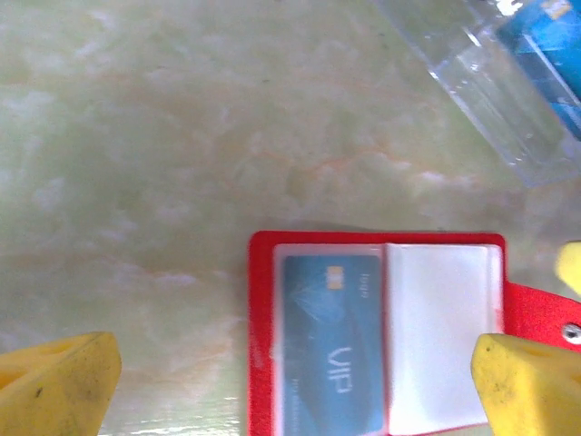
the point at (214, 150)-the point at (554, 78) closer to camera: point at (214, 150)
farther target (the point at (203, 157), the point at (576, 147)): point at (576, 147)
the point at (272, 92) depth from viewpoint (centimetres): 18.5
